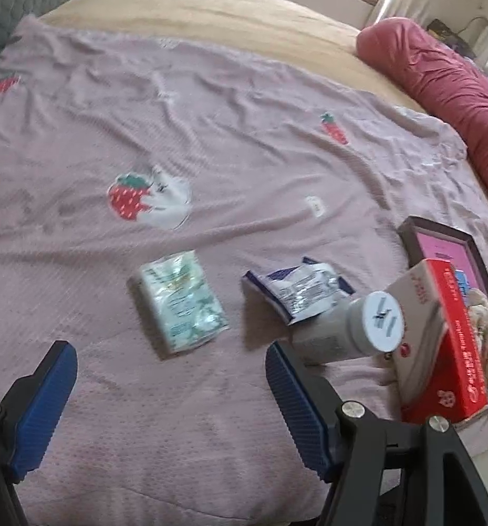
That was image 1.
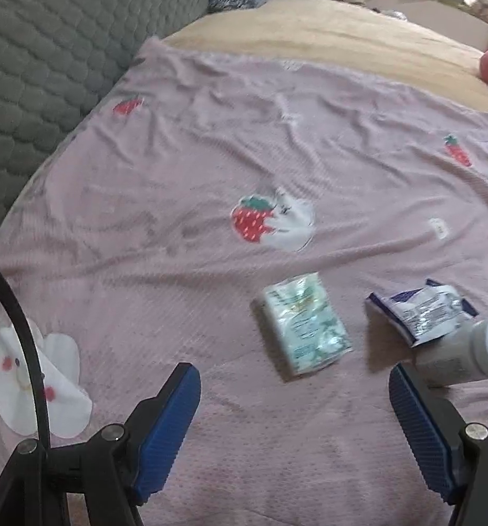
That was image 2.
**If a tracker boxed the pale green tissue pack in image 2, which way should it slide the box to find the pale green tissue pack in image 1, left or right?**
Left.

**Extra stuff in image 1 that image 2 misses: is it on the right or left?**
Right.

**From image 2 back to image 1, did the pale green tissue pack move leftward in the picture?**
Yes.

